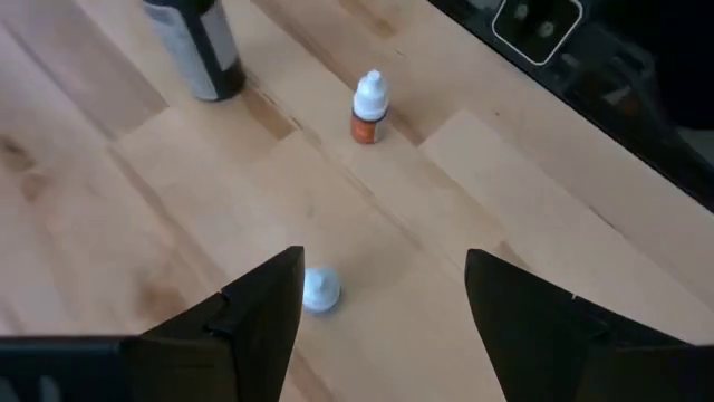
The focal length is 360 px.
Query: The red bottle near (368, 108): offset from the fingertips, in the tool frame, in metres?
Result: left: 0.01m, up: 0.04m, forward: 0.09m
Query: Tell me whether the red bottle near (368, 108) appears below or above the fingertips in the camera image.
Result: above
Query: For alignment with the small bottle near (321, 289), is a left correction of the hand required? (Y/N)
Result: Y
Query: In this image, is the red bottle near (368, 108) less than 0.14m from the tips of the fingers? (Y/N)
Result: Y
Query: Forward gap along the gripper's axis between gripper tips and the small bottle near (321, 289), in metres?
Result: 0.02m
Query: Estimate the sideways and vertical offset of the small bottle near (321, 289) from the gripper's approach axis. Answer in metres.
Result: left: 0.02m, down: 0.02m
